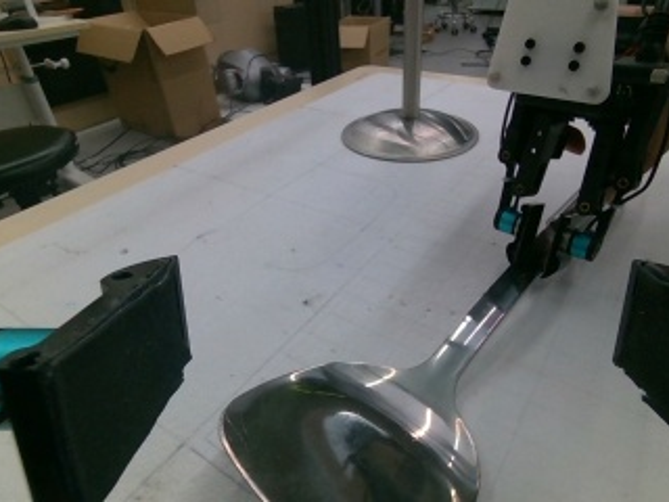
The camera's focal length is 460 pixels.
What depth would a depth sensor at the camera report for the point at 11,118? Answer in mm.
1802 mm
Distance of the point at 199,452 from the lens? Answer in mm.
207 mm
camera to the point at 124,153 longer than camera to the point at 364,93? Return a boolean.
true
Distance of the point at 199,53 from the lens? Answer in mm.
2119 mm
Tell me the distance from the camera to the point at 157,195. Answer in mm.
415 mm
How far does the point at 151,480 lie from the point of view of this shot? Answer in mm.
198 mm
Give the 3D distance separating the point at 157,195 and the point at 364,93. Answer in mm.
342 mm
